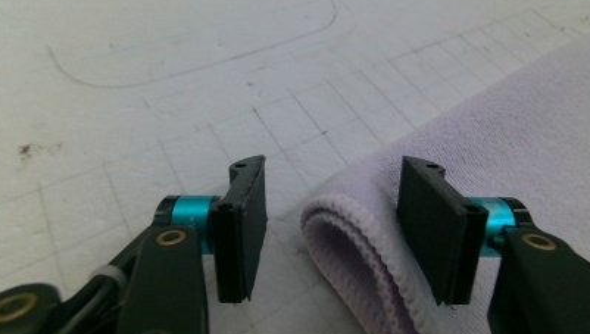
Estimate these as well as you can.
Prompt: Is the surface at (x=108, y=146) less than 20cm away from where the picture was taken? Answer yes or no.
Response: Yes

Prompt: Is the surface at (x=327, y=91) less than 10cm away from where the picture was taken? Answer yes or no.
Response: No

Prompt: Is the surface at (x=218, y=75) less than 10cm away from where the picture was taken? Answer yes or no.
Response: No

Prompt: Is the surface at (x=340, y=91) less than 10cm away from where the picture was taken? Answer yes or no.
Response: No

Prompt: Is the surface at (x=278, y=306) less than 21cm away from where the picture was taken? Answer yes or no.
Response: Yes

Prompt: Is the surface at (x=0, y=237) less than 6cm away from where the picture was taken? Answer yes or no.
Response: No

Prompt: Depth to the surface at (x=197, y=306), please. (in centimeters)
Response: ~5.0cm

